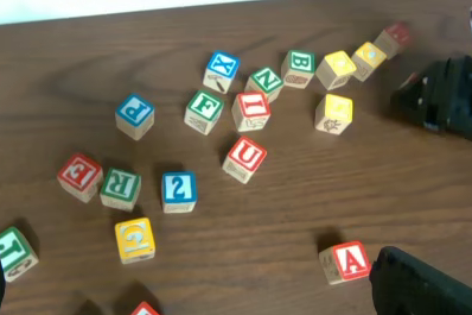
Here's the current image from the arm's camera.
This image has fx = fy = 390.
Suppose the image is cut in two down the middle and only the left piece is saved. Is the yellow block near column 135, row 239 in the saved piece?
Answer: Yes
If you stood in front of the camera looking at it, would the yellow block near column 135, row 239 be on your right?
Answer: Yes
